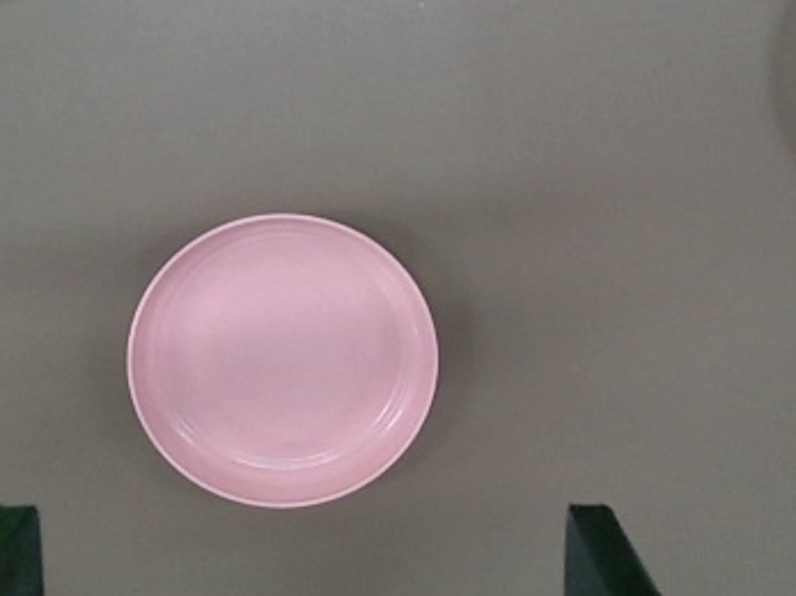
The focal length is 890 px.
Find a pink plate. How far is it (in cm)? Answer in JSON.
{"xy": [283, 356], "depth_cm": 59.0}
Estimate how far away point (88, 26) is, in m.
0.547
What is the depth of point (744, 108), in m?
0.579
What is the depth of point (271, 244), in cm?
57.4
